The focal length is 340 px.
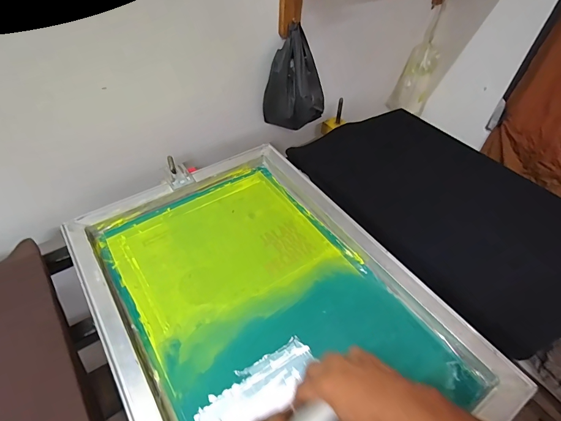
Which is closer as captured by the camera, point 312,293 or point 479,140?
point 312,293

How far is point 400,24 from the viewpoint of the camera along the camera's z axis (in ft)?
3.556

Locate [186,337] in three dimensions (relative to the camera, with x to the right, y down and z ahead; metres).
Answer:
(-0.145, 0.197, 0.533)

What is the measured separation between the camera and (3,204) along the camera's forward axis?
752 mm

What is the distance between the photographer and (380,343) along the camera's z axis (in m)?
0.536

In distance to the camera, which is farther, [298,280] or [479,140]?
[479,140]

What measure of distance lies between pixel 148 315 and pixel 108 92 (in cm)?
51.0

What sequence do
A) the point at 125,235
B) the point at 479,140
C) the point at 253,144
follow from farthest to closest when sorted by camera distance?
1. the point at 479,140
2. the point at 253,144
3. the point at 125,235

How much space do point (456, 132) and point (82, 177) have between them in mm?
1148

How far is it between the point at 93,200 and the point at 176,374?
0.519 meters

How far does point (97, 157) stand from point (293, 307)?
0.578 metres

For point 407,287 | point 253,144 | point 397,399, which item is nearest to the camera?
point 397,399

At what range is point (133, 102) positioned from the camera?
0.798 m

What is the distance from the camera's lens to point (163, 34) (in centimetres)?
76.2

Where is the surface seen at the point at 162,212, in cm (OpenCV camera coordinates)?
(-24.4, 0.4, 71.3)

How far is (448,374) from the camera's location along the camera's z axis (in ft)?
1.644

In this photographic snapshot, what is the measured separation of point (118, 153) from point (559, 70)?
111.6 cm

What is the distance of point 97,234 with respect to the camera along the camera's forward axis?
2.169 feet

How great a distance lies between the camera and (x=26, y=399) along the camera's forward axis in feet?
1.616

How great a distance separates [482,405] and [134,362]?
1.575 feet

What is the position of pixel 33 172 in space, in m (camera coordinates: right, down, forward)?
(-0.545, -0.083, 0.762)

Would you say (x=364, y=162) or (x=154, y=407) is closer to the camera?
(x=154, y=407)

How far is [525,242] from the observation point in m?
0.655
